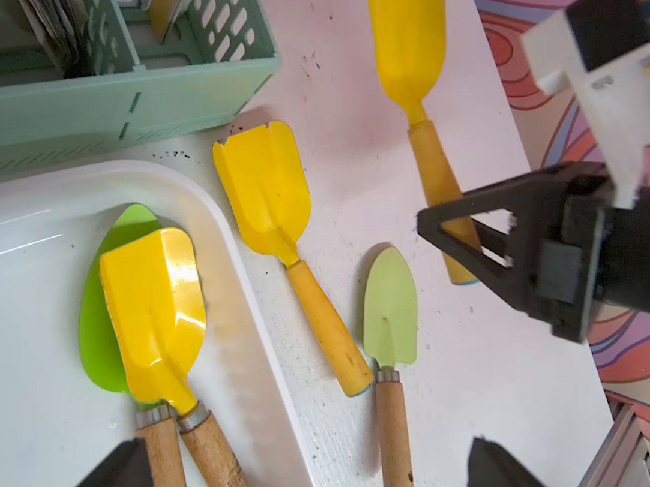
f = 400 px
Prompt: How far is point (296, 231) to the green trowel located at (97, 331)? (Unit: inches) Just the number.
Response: 6.0

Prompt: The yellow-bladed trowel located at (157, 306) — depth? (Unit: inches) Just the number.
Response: 8.9

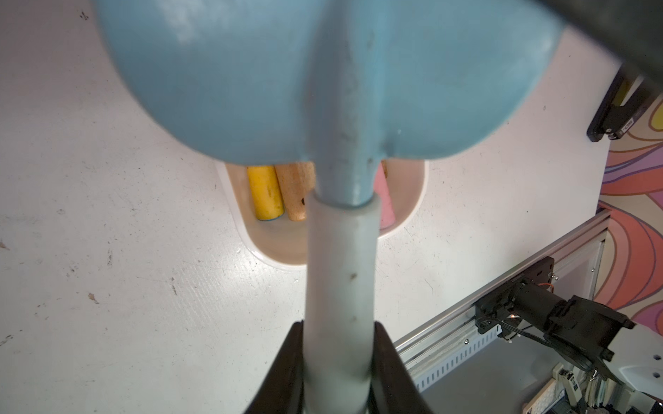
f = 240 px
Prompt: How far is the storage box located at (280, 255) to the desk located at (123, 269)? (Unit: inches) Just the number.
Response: 5.3

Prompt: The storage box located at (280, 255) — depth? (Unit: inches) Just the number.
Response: 7.2

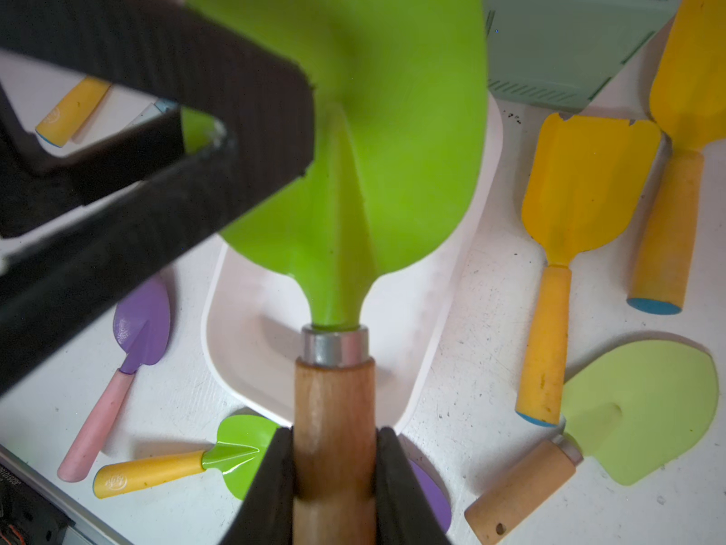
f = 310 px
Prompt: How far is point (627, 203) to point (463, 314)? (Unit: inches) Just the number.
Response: 5.3

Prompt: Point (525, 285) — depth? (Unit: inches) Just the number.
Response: 9.7

